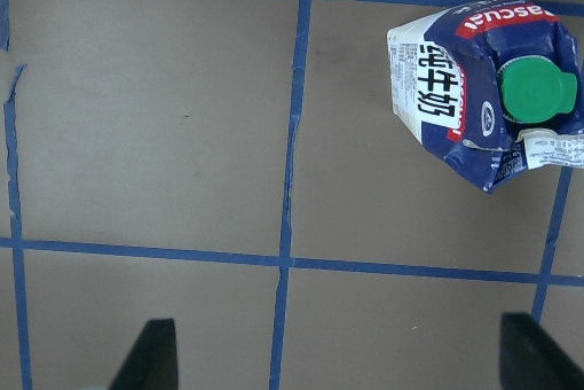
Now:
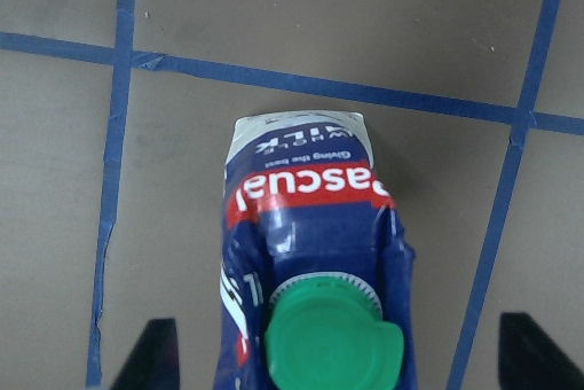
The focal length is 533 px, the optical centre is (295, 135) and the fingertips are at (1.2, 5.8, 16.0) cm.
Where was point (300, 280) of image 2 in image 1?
[513, 61]
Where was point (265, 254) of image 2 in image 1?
[492, 50]
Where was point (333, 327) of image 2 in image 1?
[538, 77]
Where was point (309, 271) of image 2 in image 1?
[517, 56]
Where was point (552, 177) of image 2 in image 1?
out of view
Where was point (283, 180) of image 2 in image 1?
[492, 14]
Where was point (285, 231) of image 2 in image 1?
[501, 37]
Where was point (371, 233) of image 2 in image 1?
[548, 35]
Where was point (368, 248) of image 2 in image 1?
[548, 42]
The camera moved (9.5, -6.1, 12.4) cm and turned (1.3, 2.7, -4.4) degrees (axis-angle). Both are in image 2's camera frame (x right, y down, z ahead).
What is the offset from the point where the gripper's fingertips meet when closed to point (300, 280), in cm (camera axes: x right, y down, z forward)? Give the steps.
Match in image 1: (513, 61)
Lens distortion: small
Corrected for the turn = (513, 61) rotated by (-1.3, -2.7, 4.4) degrees = (488, 90)
Disparity in y = 90 − 280 = -190 px
Pixels from centre = 90 − 135 = -45 px
Depth = (focal length × move down − pixels from centre × move ahead) ÷ disparity = (533 × (-6.1) − (-45) × 12.4) ÷ (-190) = (-3251.3 − (-558)) ÷ (-190) = -2693.3 ÷ (-190) = 14.2 cm
Right of the camera = (x − centre x) × depth ÷ focal length = (300 − 295) × 14.2 ÷ 533 = 0.1 cm
Down from the camera = (y − centre y) × depth ÷ focal length = (280 − 135) × 14.2 ÷ 533 = 3.9 cm
From the fingertips = (right, down, depth) − fingertips = (0.1, 3.9, 14.2) − (1.2, 5.8, 16.0) = (-1.1, -1.9, -1.8) cm
If I closed now, would that point be between the fingertips? no
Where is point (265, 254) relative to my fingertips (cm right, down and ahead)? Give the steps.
Match in image 1: (492, 50)
Lens distortion: small
Corrected for the turn = (492, 50) rotated by (-1.3, -2.7, 4.4) degrees = (469, 78)
Disparity in x = 469 − 265 = 204 px
Pixels from centre = 469 − 295 = 174 px
Depth = (focal length × move right − pixels from centre × move ahead) ÷ disparity = (533 × 9.5 − 174 × 12.4) ÷ 204 = (5063.5 − 2157.6) ÷ 204 = 2905.9 ÷ 204 = 14.2 cm
Right of the camera = (x − centre x) × depth ÷ focal length = (265 − 295) × 14.2 ÷ 533 = -0.8 cm
Down from the camera = (y − centre y) × depth ÷ focal length = (254 − 135) × 14.2 ÷ 533 = 3.2 cm
From the fingertips = (right, down, depth) − fingertips = (-0.8, 3.2, 14.2) − (1.2, 5.8, 16.0) = (-2.0, -2.6, -1.8) cm
If I closed now, would that point be between the fingertips? no
